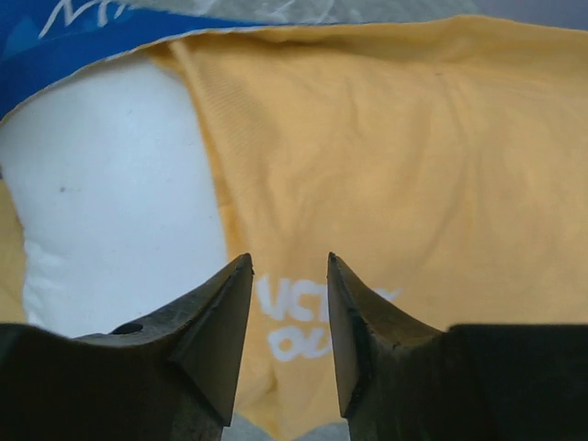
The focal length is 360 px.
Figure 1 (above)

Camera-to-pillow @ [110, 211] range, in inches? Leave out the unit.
8.8
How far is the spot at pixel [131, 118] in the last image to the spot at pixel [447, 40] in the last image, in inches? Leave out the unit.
8.8
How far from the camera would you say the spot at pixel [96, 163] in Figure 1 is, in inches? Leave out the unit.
8.7
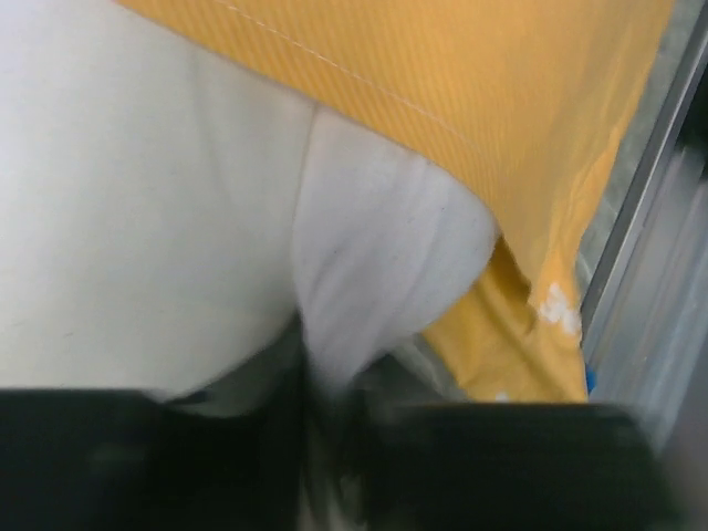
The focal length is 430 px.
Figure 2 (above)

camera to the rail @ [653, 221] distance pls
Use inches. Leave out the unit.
12.8
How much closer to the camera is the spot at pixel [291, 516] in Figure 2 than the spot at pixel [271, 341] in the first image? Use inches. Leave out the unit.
5.6
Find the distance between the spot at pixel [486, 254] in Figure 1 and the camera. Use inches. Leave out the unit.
10.4
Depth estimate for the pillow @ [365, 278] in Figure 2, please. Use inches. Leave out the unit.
4.3
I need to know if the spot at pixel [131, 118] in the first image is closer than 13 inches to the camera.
yes
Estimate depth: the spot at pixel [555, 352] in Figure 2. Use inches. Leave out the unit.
9.5
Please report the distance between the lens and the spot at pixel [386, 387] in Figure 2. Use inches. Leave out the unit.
3.2
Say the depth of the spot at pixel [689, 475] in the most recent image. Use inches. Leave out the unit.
12.4
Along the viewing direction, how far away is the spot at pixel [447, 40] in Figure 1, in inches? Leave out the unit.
10.2
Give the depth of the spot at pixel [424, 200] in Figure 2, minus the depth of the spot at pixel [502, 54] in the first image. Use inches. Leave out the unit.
-6.3
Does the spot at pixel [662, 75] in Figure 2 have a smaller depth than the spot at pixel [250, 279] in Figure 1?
no
